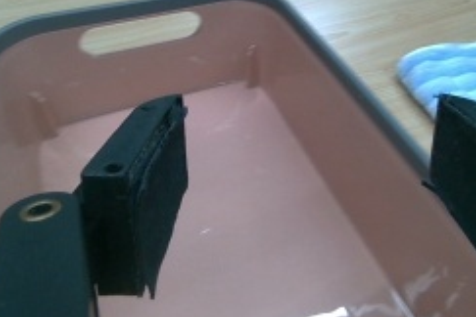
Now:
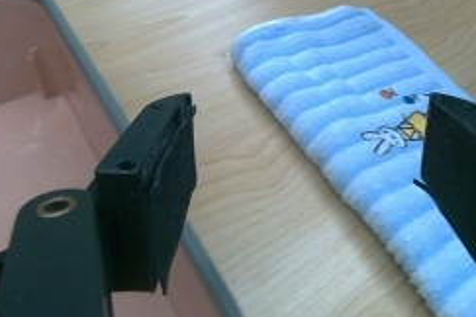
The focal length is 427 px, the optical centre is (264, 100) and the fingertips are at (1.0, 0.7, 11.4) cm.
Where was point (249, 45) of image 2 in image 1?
[418, 64]
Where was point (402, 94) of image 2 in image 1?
out of view
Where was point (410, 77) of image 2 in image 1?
out of view
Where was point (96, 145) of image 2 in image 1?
[303, 131]
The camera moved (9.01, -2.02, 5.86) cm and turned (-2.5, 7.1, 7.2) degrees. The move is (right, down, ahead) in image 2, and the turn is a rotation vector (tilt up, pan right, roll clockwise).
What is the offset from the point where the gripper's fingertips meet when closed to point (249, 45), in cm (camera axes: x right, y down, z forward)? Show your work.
In image 1: (418, 64)
Lens distortion: small
Without the rotation = (418, 64) rotated by (2.5, -7.1, -7.2) degrees = (355, 32)
Disparity in x = 355 − 249 = 106 px
Pixels from centre = 355 − 264 = 91 px
Depth = (focal length × move right − pixels from centre × move ahead) ÷ disparity = (427 × 9.01 − 91 × 5.86) ÷ 106 = (3847.27 − 533.26) ÷ 106 = 3314.01 ÷ 106 = 31.3 cm
Right of the camera = (x − centre x) × depth ÷ focal length = (249 − 264) × 31.3 ÷ 427 = -1.1 cm
Down from the camera = (y − centre y) × depth ÷ focal length = (45 − 100) × 31.3 ÷ 427 = -4.0 cm
From the fingertips = (right, down, depth) − fingertips = (-1.1, -4.0, 31.3) − (1.0, 0.7, 11.4) = (-2.1, -4.7, 19.9) cm
Would the fingertips close on that exact spot? no
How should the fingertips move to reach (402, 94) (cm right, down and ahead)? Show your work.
In image 1: out of view, so can't triangulate
Estimated depth ≈ 29.7 cm
Right of the camera = (x − centre x) × depth ÷ focal length = (402 − 264) × 29.7 ÷ 427 = 9.6 cm
Down from the camera = (y − centre y) × depth ÷ focal length = (94 − 100) × 29.7 ÷ 427 = -0.4 cm
From the fingertips = (right, down, depth) − fingertips = (9.6, -0.4, 29.7) − (1.0, 0.7, 11.4) = (8.6, -1.1, 18.3) cm
Would the fingertips close on that exact spot? no
